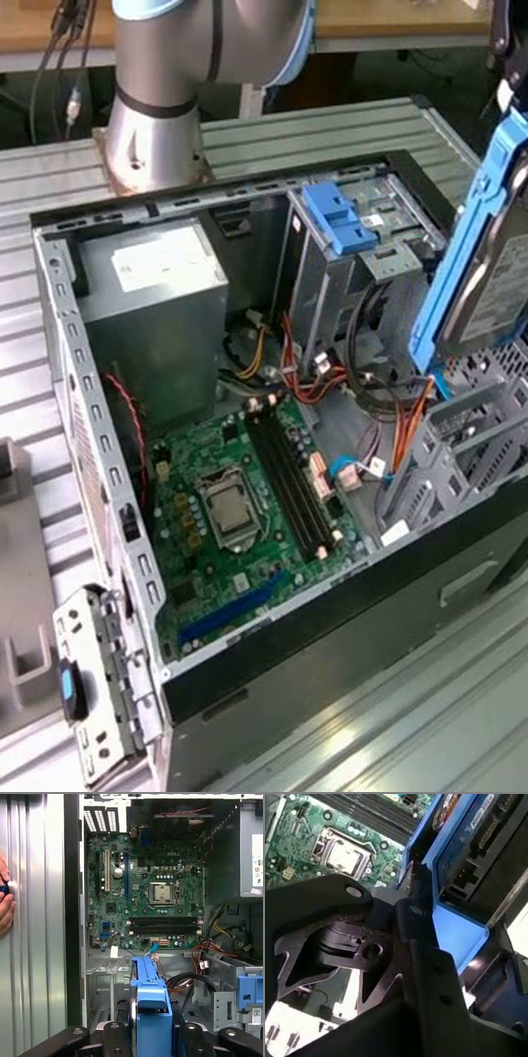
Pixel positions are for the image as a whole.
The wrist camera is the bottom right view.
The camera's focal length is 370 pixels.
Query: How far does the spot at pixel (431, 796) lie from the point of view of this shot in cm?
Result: roughly 42.6 centimetres
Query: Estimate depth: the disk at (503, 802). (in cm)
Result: roughly 12.3 centimetres
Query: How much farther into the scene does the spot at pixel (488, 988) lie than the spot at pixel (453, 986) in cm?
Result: roughly 3.9 centimetres
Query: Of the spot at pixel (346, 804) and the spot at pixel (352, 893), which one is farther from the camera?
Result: the spot at pixel (346, 804)
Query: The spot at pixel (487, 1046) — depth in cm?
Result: roughly 8.2 centimetres
